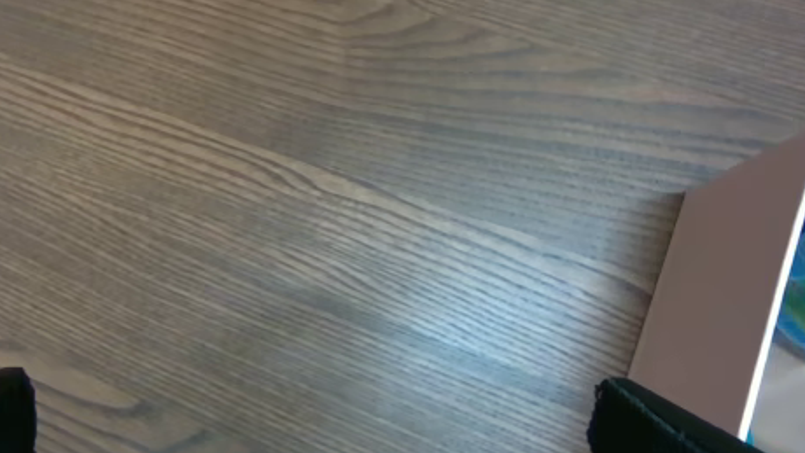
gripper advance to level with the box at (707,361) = 11.0cm
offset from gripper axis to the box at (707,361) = 16.2cm right and 9.2cm down
